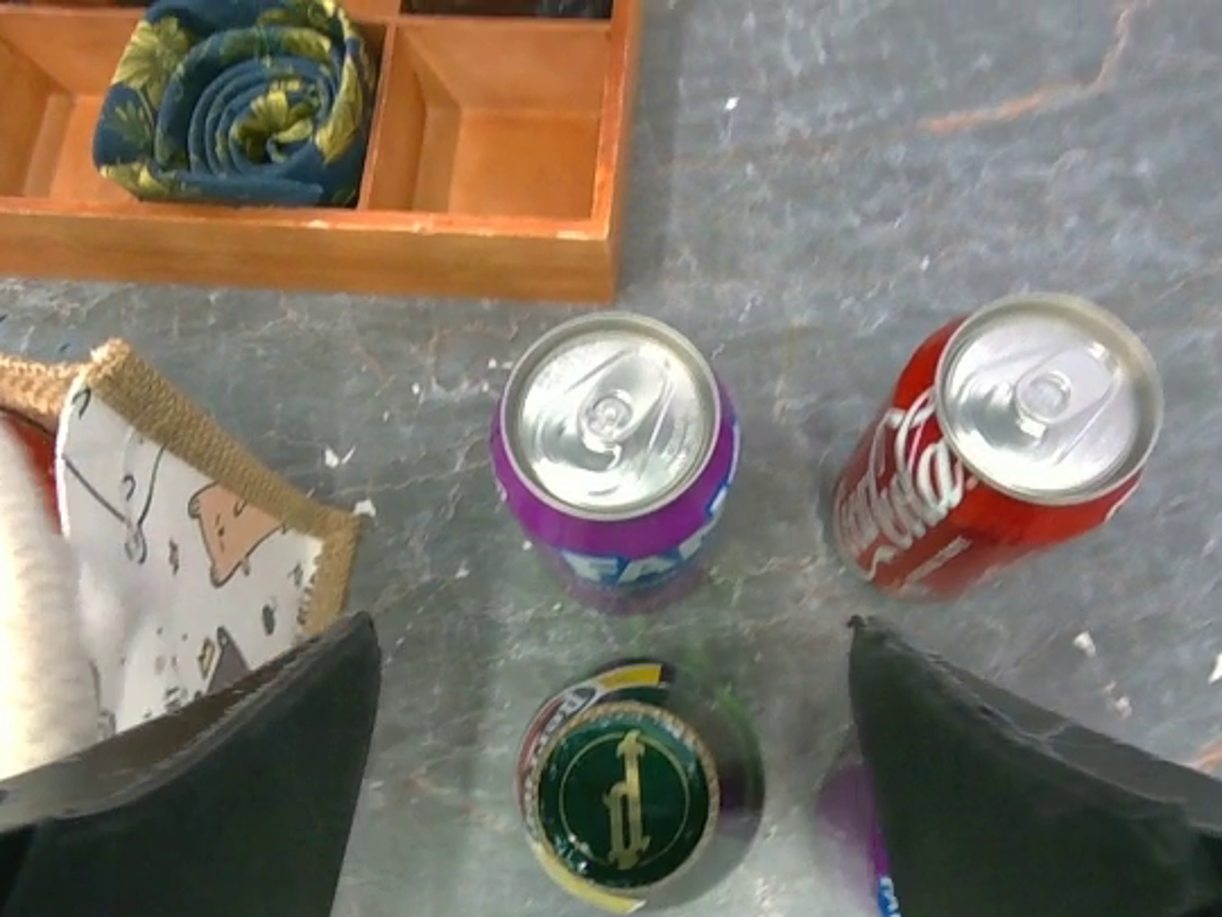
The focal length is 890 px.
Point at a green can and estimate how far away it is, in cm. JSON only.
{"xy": [639, 768], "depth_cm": 18.0}
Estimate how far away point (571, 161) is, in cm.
36.1
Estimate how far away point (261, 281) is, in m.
0.352
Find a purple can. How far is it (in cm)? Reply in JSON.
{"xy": [614, 429], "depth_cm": 21.6}
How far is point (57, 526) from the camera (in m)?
0.173
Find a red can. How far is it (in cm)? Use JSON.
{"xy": [1012, 440], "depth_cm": 21.1}
